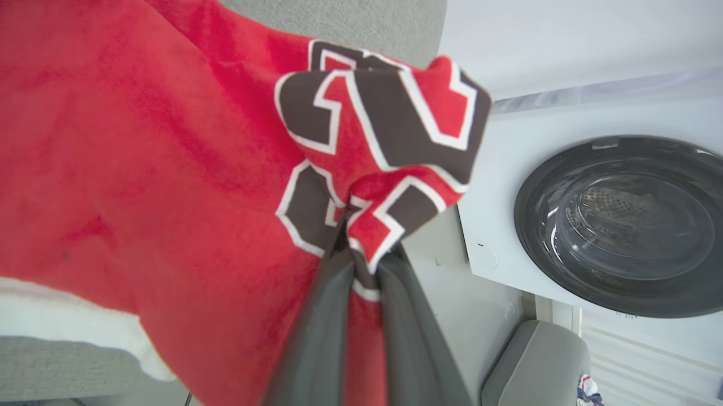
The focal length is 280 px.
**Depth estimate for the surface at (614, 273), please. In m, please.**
0.669 metres

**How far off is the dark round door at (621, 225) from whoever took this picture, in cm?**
61.9 centimetres

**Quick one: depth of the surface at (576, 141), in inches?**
23.4 inches

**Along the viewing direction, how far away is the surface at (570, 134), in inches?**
23.3 inches

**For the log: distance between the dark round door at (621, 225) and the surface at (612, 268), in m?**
0.117 metres

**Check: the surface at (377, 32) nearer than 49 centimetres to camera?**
Yes

